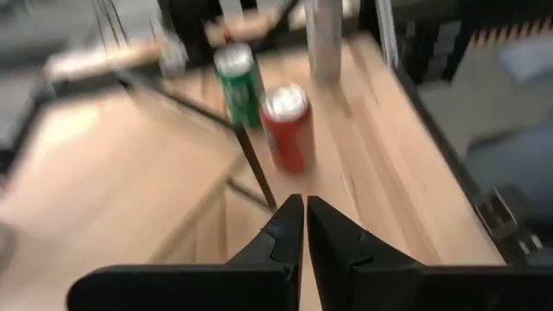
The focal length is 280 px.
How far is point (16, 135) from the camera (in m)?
0.545
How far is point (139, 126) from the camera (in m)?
0.313
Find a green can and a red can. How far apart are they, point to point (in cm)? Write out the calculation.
Green can: at (238, 74), depth ≈ 38.7 cm
Red can: at (287, 112), depth ≈ 32.6 cm
Difference across the image ≈ 9.0 cm
Depth difference = 38.7 - 32.6 = 6.1 cm
Total distance = √(difference across the image² + depth difference²) = √(9.0² + 6.1²) = 10.9 cm
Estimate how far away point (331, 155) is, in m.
0.429
